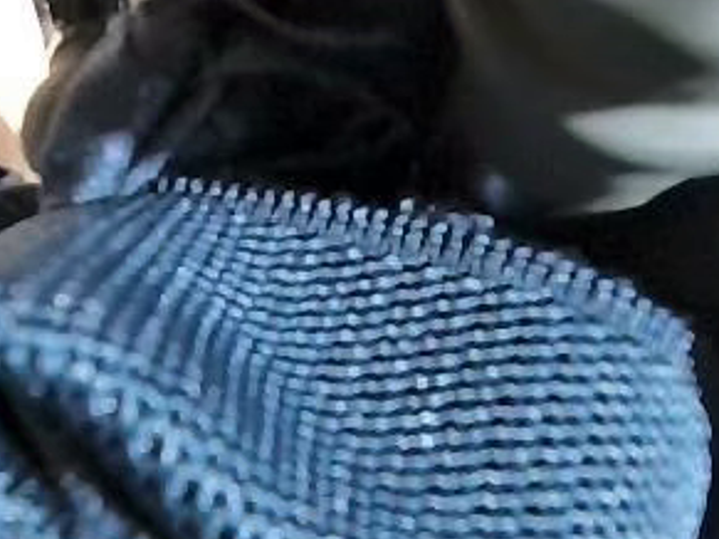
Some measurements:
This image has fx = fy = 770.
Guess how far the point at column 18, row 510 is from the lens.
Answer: 6.1 cm
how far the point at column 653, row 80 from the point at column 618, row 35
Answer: 0.6 cm
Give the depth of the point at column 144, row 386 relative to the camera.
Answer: 6.3 cm
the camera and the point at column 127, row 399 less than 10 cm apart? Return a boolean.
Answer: true
